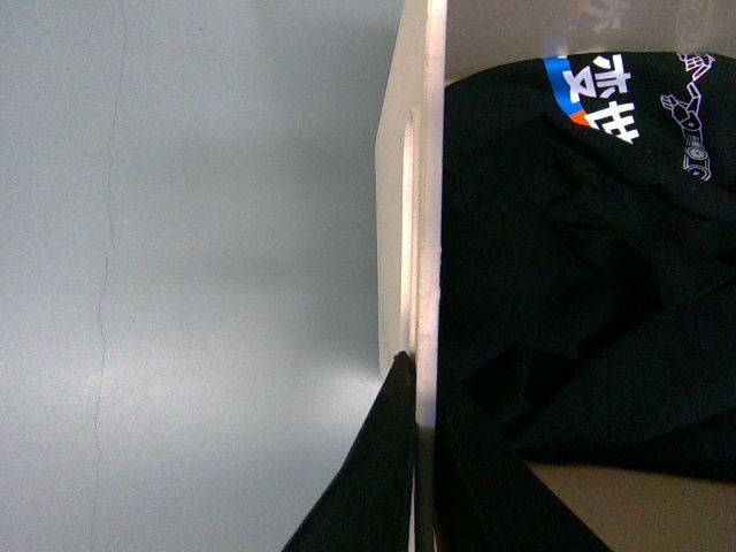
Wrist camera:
**Question:** Could you estimate how far the point at (45,393) is from the camera? Round it.
**Answer:** 33 centimetres

**Question:** Along the viewing direction, how far away is the point at (553,173)? Round it.
**Answer:** 30 centimetres

**Question:** Check if the point at (176,37) is closer to camera than the point at (682,96). (Y/N)
**Answer:** N

**Question:** What depth would a depth sensor at the camera report for the point at (550,48)? Round it.
**Answer:** 28 centimetres

